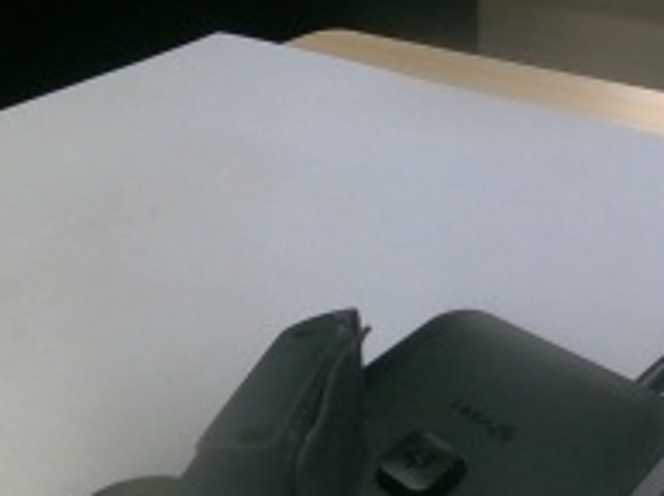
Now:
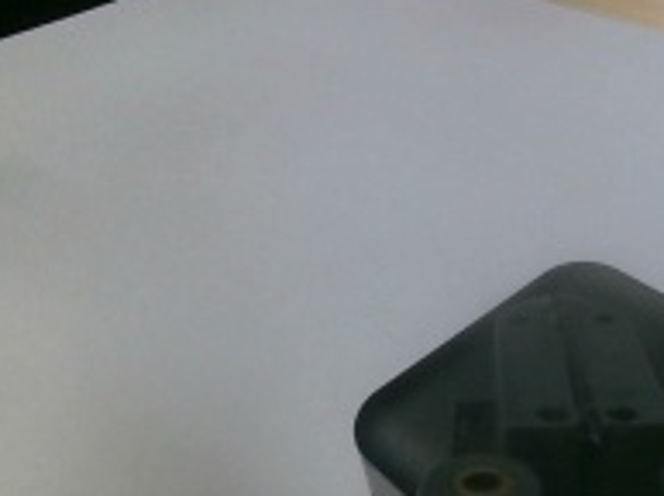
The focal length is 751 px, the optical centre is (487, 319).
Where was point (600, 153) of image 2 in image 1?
[499, 220]
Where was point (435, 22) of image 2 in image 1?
[348, 108]
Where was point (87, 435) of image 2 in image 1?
out of view
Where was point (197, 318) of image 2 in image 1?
[123, 389]
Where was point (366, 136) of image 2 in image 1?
[284, 214]
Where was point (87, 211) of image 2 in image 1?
[13, 296]
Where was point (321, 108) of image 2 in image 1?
[241, 190]
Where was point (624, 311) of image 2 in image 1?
[494, 348]
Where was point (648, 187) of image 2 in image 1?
[542, 249]
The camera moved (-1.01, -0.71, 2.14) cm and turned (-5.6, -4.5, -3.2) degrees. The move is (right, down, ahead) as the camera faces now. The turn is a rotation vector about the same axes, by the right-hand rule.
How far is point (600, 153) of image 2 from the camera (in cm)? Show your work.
Match in image 1: (499, 220)
Lens distortion: small
Without the rotation = (499, 220) rotated by (5.6, 4.5, 3.2) degrees = (567, 146)
Parallax in x = 567 - 600 = -33 px
Pixels from centre = 567 - 487 = 80 px
Depth = (focal length * move right - pixels from centre * move ahead) / parallax = (751 * (-1.01) - 80 * 2.14) / (-33) = (-758.51 - 171.2) / (-33) = -929.71 / (-33) = 28.2 cm
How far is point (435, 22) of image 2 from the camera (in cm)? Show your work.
Match in image 1: (348, 108)
Lens distortion: small
Without the rotation = (348, 108) rotated by (5.6, 4.5, 3.2) degrees = (419, 23)
Parallax in x = 419 - 435 = -16 px
Pixels from centre = 419 - 487 = -68 px
Depth = (focal length * move right - pixels from centre * move ahead) / parallax = (751 * (-1.01) - (-68) * 2.14) / (-16) = (-758.51 - (-145.52)) / (-16) = -612.99 / (-16) = 38.3 cm
